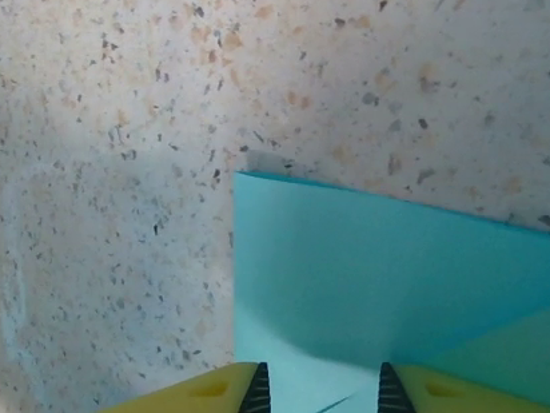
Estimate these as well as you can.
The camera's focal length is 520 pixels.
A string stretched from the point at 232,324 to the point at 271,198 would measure 35 mm.
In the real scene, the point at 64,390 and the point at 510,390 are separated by 163 mm, point to point.
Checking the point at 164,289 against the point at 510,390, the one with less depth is the point at 510,390.
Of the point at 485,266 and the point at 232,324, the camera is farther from the point at 232,324.
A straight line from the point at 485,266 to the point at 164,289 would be 86 mm long.
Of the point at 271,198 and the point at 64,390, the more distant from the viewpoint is the point at 64,390.
